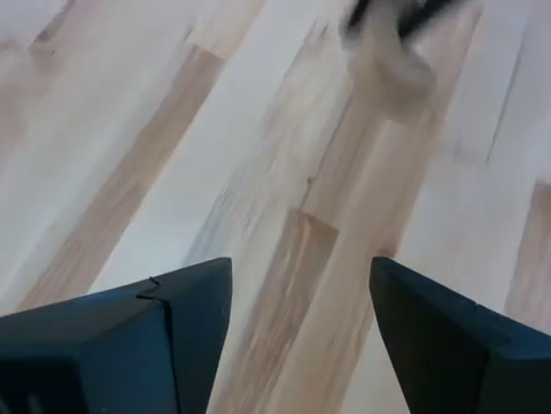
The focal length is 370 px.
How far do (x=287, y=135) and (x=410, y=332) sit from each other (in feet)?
0.695

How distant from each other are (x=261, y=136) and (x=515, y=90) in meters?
0.229

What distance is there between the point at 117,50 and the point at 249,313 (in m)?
0.214

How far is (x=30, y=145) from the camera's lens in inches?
9.61

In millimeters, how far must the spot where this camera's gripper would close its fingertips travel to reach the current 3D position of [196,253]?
145

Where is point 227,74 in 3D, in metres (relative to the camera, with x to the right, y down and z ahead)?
(-0.036, -0.101, 0.283)

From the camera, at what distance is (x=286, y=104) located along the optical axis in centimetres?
28.4

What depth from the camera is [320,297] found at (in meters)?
0.246

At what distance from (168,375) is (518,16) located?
1.408 feet

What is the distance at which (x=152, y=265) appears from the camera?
23.5 cm

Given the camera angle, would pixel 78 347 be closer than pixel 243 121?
Yes

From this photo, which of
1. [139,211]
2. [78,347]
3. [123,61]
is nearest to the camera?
[78,347]

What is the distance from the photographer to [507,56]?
333 mm

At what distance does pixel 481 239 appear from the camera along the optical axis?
0.278 metres

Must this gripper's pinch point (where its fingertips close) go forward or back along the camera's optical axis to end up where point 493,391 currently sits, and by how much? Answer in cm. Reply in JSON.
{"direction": "back", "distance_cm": 5.3}

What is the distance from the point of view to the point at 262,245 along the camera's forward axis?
0.819 feet

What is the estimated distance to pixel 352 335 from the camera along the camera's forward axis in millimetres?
242

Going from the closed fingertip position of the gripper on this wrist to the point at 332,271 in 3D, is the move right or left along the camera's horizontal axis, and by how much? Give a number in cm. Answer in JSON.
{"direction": "right", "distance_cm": 3.0}

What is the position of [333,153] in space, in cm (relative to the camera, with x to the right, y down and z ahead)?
(4.3, -4.0, 27.8)

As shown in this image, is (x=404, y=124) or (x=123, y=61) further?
(x=404, y=124)

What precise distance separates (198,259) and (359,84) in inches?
7.33

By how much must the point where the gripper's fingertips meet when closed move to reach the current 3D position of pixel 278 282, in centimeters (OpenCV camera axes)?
(-0.6, 2.9, 13.5)

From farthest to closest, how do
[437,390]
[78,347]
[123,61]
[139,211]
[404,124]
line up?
[404,124]
[123,61]
[139,211]
[437,390]
[78,347]

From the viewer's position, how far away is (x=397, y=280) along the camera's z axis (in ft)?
0.287

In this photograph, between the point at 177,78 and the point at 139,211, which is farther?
the point at 177,78

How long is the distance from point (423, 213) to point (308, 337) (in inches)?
4.88

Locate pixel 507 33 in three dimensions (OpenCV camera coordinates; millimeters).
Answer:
(211, -157, 340)
